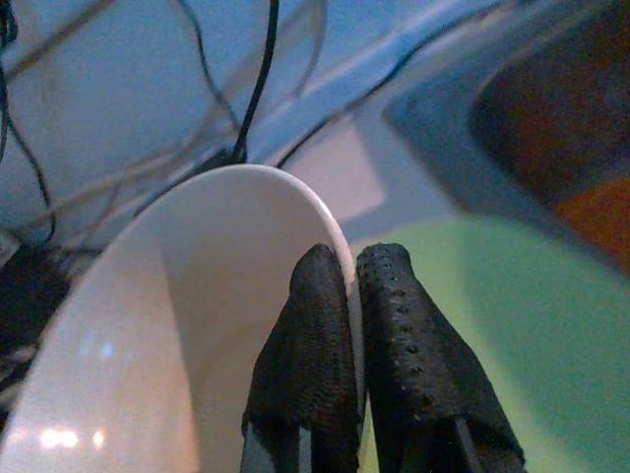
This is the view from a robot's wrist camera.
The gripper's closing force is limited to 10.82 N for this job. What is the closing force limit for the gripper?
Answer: The closing force limit is 10.82 N.
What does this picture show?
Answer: It shows a black two-fingered gripper at the rim of a white bowl-like container, with a green surface beside it and cables behind.
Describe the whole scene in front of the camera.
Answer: Two black, textured gripper fingers are on either side of the rim of a white bowl-like container. A flat, pale green surface lies to the right, with a dark grey object that has an orange-brown patch beyond it. Dark cables run along a bluish wall in the blurry background.
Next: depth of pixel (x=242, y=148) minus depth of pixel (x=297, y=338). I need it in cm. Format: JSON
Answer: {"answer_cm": 33.4}
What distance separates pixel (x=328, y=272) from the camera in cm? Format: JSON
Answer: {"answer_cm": 8.3}
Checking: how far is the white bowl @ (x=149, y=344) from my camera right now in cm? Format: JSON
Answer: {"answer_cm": 17.9}
